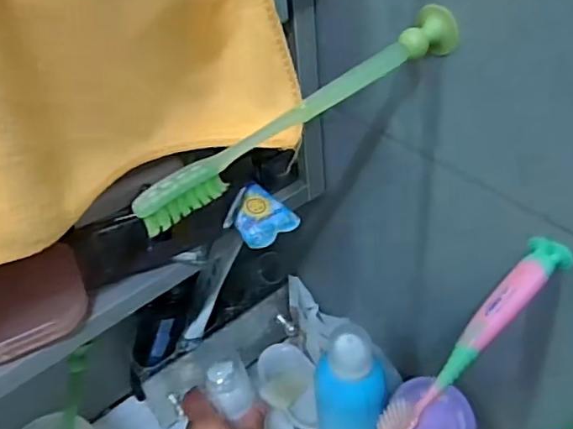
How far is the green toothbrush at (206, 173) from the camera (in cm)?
25.8
